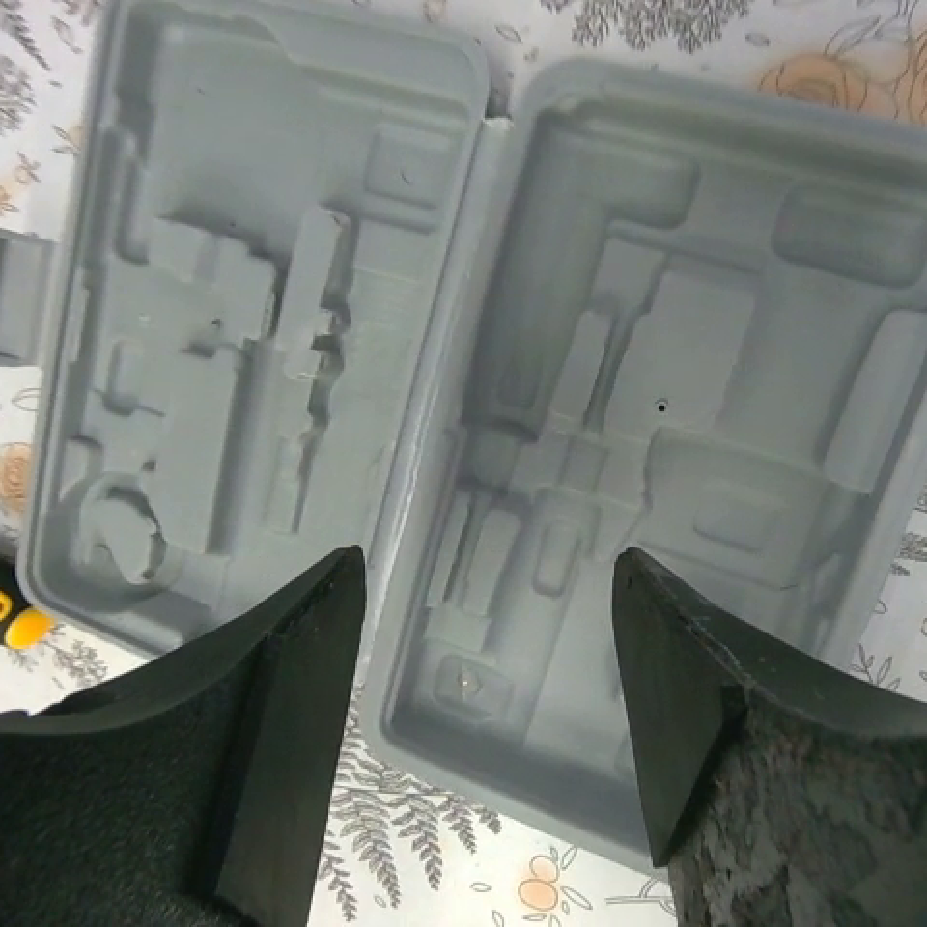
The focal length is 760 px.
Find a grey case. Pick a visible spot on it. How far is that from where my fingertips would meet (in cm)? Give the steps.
Where the fingertips would meet: at (486, 566), depth ~ 14.9 cm
Grey case: at (661, 313), depth ~ 19.8 cm
Ahead = object depth - fingertip depth = 19.8 - 14.9 = 4.9 cm
Right of the fingertips ~ 4.6 cm
Down from the fingertips ~ -6.0 cm
Straight-line distance = sqrt(ahead**2 + right**2 + down**2) = sqrt(4.9**2 + 4.6**2 + (-6.0)**2) = 9.0 cm
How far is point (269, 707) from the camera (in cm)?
8.8
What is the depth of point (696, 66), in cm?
19.8
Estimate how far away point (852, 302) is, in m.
0.20
